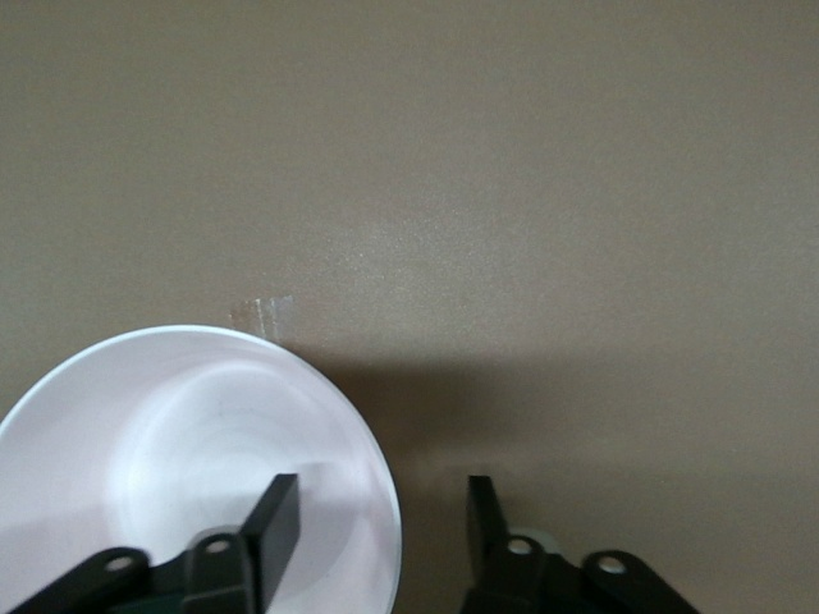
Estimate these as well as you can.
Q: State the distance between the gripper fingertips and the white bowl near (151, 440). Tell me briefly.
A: Around 8.6 cm, I'd say.
